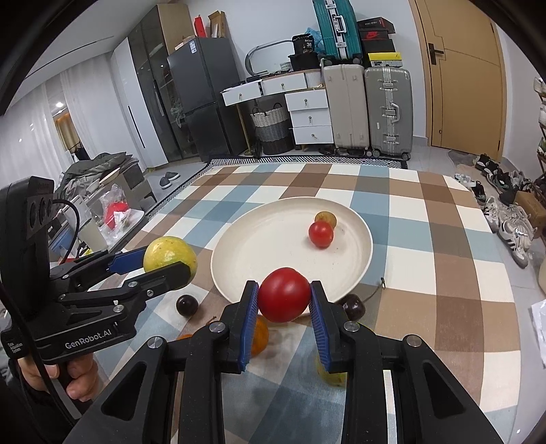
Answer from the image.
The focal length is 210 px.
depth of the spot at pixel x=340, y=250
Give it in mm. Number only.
284
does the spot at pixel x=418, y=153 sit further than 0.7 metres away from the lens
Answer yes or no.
yes
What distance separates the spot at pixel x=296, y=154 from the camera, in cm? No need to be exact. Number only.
202
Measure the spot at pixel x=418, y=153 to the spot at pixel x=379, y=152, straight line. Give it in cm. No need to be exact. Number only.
45
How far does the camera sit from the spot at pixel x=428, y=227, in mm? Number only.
281
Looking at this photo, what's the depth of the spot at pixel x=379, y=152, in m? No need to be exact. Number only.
1.63
